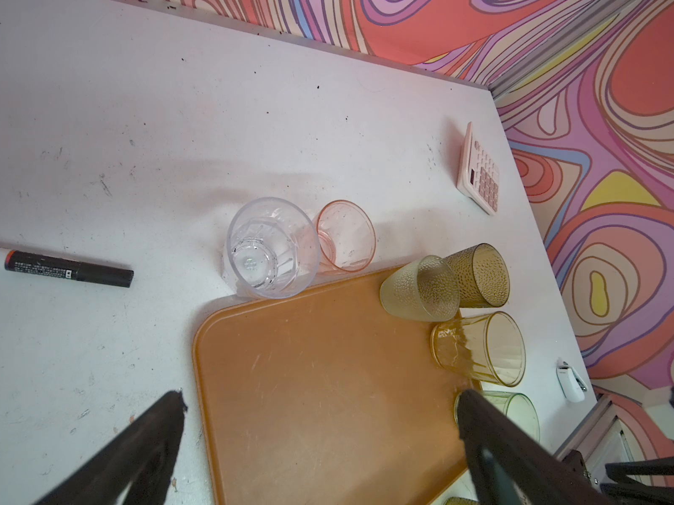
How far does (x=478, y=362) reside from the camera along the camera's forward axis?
1.159ft

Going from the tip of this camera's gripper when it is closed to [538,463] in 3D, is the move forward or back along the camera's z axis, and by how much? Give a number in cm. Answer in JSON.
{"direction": "back", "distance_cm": 2.7}

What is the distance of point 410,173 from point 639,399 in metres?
0.668

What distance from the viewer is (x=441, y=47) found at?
0.575m

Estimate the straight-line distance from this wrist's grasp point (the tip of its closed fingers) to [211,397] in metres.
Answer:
0.216

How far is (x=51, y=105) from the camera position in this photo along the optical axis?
0.803 ft

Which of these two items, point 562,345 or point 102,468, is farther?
point 562,345

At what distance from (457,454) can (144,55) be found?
24.01 inches

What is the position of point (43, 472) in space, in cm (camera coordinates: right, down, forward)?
(-21.8, 15.3, 19.8)

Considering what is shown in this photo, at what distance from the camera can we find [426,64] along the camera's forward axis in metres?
0.605

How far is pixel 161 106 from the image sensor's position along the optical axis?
0.297 m

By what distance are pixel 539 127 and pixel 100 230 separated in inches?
34.53

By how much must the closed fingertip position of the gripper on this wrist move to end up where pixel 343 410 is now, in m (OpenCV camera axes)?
(0.012, 0.121, 0.234)

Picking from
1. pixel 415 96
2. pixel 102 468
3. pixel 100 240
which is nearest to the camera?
pixel 102 468

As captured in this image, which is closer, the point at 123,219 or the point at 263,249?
the point at 123,219

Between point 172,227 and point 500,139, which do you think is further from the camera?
point 500,139

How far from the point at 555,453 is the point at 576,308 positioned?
32.3 cm

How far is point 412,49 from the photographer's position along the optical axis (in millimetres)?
555

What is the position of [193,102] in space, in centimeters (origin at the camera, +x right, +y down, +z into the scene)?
(-16.7, -16.3, 31.7)

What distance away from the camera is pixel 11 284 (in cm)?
20.8

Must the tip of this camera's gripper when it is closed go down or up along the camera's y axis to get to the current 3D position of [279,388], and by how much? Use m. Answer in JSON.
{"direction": "down", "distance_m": 0.084}

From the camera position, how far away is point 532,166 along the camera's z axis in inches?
28.75

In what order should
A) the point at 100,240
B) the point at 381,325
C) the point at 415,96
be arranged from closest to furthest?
the point at 100,240, the point at 381,325, the point at 415,96

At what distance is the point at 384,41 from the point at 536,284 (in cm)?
54.4

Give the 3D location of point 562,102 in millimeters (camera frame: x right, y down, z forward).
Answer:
(502, -317, 665)

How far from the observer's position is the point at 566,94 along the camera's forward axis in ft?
2.154

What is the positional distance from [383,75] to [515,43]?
346mm
